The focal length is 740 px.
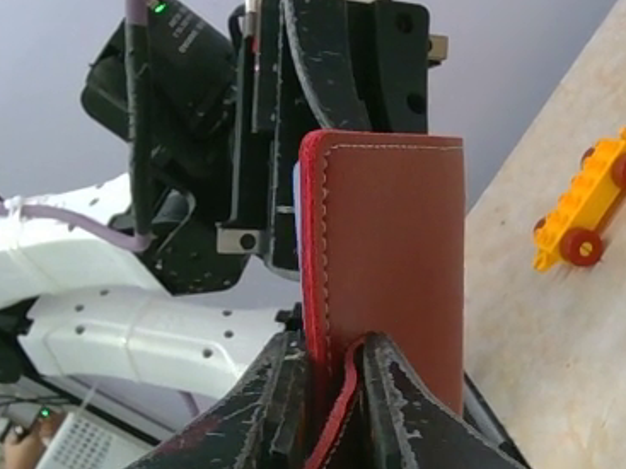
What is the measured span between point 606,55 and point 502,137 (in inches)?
6.08

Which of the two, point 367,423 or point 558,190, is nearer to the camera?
point 367,423

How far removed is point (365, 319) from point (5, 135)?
708mm

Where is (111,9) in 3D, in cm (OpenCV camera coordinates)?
(-19.6, -22.1, 73.8)

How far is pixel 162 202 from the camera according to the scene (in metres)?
0.389

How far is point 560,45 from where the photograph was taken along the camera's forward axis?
78.7cm

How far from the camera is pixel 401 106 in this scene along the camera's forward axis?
0.836 ft

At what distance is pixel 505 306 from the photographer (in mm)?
590

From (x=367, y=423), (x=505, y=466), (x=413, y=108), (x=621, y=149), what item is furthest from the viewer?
(x=621, y=149)

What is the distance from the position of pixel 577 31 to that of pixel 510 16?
3.01 inches

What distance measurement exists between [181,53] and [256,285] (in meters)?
0.467

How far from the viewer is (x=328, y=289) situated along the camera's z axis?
0.445 feet

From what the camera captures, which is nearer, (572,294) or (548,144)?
(572,294)

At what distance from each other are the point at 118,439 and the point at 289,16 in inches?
27.25

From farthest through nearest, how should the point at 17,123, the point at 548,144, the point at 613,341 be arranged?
the point at 17,123 > the point at 548,144 > the point at 613,341

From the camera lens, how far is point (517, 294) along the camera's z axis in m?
0.586

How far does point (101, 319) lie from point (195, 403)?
0.327 m

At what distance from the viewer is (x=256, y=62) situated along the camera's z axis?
27.1cm

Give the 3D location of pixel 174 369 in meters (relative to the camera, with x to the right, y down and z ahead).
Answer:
(-0.096, 0.095, 0.522)

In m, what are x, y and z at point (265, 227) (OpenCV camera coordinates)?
(-0.017, -0.002, 0.277)

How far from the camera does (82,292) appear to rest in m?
0.547

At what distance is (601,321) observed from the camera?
47.2 cm

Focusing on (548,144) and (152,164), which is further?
(548,144)
